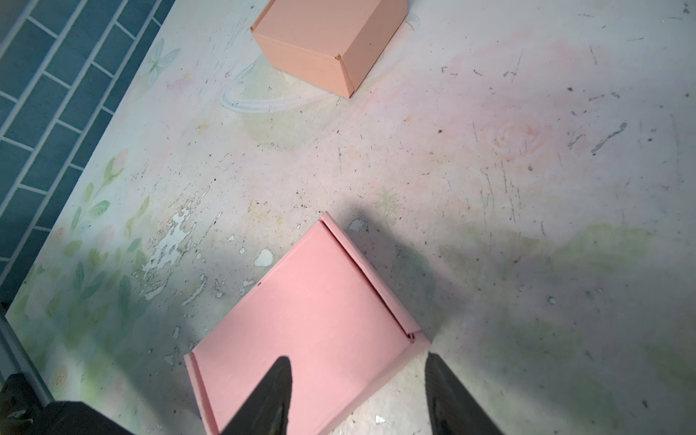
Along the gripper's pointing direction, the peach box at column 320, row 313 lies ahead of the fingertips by 62 mm.
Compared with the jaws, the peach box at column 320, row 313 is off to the left.
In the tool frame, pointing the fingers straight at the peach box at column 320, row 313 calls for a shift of 21 mm to the left and 35 mm down.
